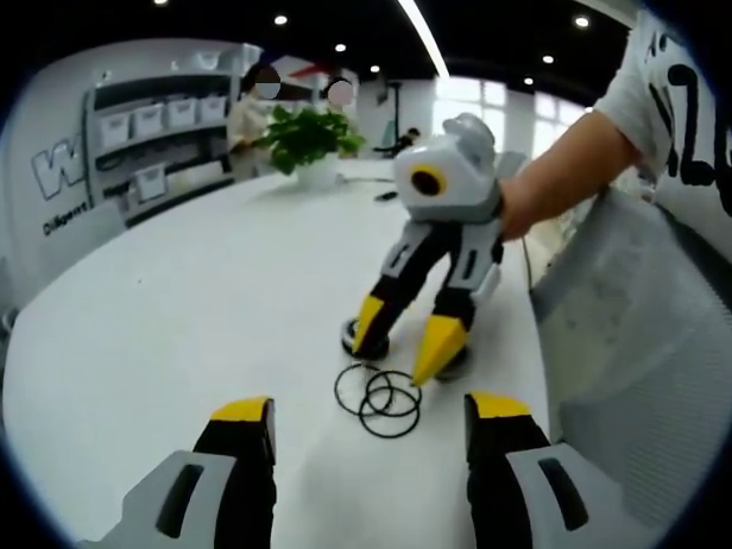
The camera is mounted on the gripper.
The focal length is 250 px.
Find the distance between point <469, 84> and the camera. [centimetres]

Estimated at 351.9 centimetres.

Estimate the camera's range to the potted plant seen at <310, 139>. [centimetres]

69.1 centimetres from the camera.

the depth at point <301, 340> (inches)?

That's 9.0 inches.

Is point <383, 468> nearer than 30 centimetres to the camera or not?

yes

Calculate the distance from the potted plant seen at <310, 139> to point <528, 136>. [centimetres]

The distance is about 479.1 centimetres.

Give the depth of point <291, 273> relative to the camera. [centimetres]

33.6 centimetres or so.

